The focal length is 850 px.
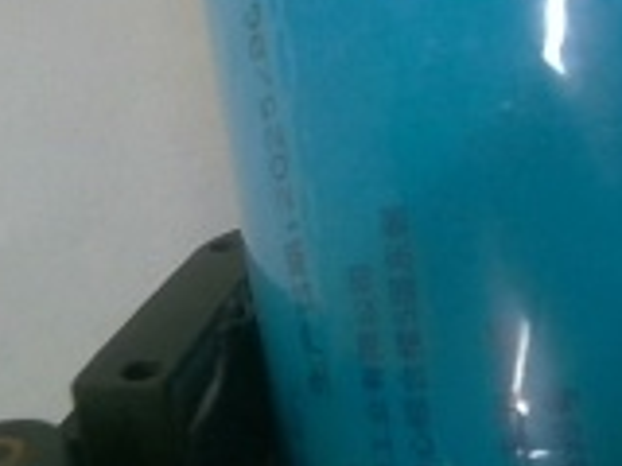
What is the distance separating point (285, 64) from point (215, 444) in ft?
0.107

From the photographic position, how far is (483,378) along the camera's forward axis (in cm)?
6.1

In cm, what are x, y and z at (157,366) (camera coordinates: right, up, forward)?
(-1.2, -1.1, 7.4)

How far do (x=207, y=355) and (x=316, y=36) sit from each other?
0.096 ft

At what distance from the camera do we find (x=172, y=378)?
0.239 ft

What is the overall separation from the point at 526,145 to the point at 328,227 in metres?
0.017

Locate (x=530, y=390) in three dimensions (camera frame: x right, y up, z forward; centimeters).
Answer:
(1.6, -1.1, 5.9)

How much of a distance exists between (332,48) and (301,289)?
1.9cm

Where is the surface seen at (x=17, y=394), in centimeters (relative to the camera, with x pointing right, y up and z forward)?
(-3.4, -1.9, 10.9)

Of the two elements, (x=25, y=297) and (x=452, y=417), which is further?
(x=25, y=297)

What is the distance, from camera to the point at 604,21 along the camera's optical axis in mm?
58

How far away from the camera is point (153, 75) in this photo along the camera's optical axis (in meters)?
0.111

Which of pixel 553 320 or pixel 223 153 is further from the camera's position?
pixel 223 153

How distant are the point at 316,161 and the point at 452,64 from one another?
0.014m

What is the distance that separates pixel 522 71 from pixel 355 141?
0.014m

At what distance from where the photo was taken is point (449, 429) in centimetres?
6.2

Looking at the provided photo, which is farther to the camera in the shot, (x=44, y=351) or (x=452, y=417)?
(x=44, y=351)

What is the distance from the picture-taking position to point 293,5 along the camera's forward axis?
6.9cm

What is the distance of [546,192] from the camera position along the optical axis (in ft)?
0.193

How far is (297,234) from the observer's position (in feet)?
0.230

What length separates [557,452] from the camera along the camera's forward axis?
59 mm
